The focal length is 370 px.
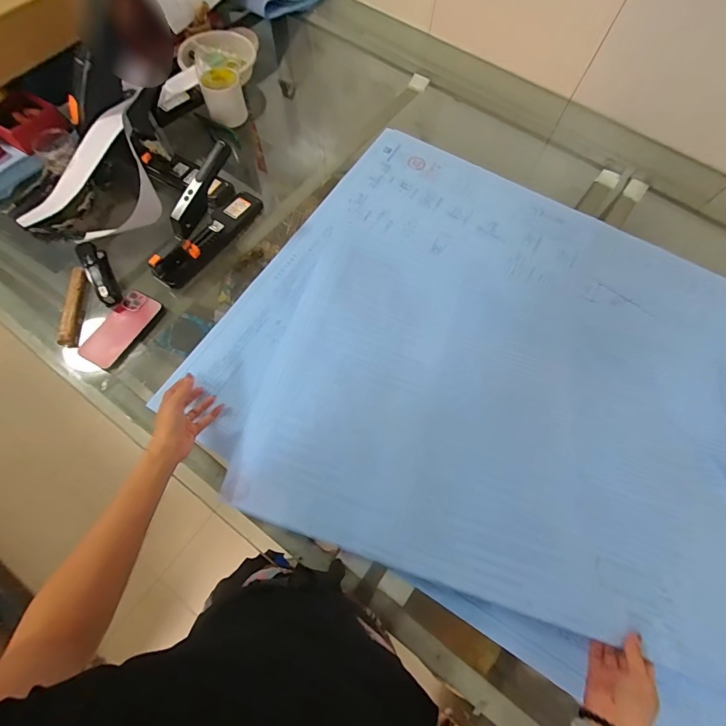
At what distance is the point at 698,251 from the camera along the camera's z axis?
1060 mm

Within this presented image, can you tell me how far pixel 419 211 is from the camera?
867 millimetres

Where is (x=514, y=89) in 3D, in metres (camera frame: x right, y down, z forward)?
(0.474, -0.854, 1.150)

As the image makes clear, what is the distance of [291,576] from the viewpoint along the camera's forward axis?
1.610 feet

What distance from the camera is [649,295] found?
2.623ft

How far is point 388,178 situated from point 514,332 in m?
0.487

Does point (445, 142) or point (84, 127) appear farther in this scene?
point (445, 142)

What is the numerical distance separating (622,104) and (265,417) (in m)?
1.238

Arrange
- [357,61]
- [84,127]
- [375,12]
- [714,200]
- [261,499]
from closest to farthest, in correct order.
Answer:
[261,499]
[84,127]
[714,200]
[375,12]
[357,61]

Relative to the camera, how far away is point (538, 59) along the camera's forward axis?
1.069 m

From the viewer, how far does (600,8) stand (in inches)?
36.16

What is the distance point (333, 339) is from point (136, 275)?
1.526 m

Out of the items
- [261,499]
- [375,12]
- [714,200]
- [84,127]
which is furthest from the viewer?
[375,12]

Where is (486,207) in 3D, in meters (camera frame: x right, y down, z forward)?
(0.295, -0.370, 0.878)

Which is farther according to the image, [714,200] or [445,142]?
[445,142]

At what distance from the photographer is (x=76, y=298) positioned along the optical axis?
71.7 centimetres

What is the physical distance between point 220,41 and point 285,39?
476 millimetres

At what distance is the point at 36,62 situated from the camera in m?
0.818

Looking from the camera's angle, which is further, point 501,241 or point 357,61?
point 357,61

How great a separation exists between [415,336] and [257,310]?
12.57 inches

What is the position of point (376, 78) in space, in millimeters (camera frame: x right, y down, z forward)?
(57, -1159, 1500)

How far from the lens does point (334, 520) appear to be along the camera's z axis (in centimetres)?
53.9

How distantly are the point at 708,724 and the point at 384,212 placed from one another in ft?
3.392
